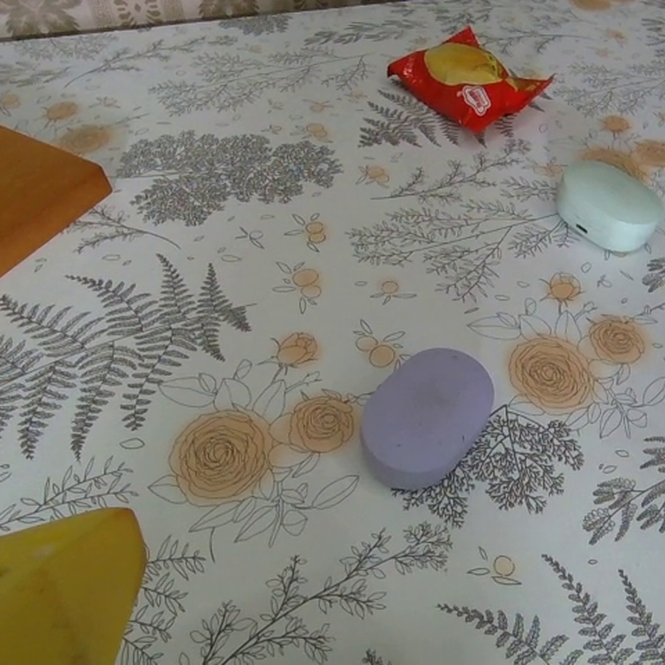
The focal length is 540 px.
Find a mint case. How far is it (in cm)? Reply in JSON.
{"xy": [608, 204], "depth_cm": 28.8}
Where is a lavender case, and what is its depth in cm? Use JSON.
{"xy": [426, 417], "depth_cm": 20.1}
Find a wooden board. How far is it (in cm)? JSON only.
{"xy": [10, 194], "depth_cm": 27.7}
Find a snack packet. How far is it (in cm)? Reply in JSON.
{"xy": [467, 76], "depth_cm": 35.6}
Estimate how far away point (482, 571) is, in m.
0.195
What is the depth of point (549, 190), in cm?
33.1
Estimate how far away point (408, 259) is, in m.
0.288
